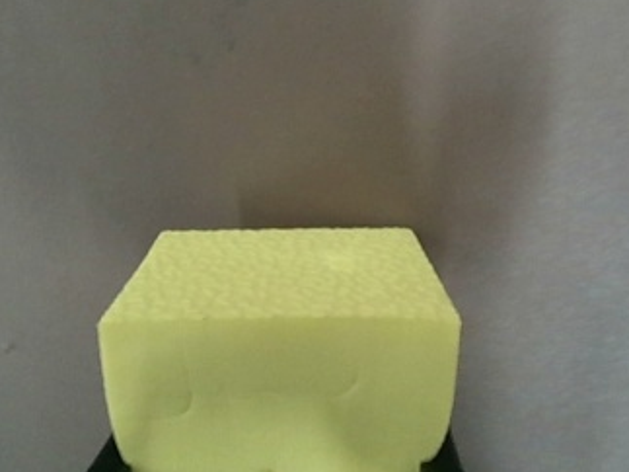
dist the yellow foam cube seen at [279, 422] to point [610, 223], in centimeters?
9.4 cm
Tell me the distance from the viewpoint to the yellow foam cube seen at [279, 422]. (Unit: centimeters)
12.8 cm
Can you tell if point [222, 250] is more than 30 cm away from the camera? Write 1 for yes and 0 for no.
0
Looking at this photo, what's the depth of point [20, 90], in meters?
0.189 m
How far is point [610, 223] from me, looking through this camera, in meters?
0.175 m
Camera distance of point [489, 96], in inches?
6.7 in
